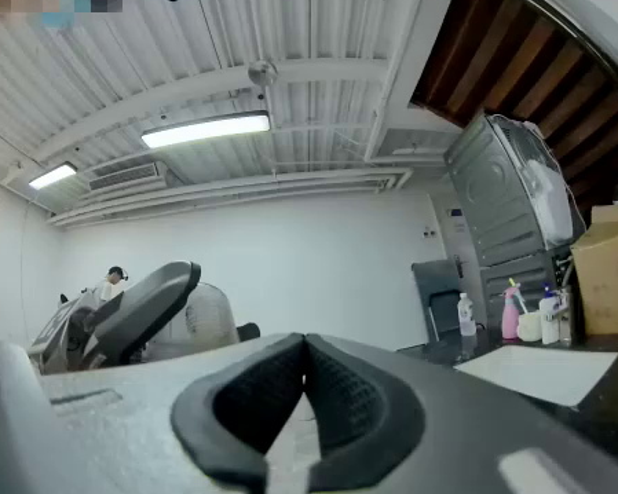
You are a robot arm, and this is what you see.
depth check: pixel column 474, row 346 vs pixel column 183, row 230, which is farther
pixel column 183, row 230
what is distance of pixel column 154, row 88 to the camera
126 centimetres
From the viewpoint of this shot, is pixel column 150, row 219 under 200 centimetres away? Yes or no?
no
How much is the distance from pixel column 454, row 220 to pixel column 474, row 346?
271 centimetres
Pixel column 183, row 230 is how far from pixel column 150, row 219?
69 centimetres
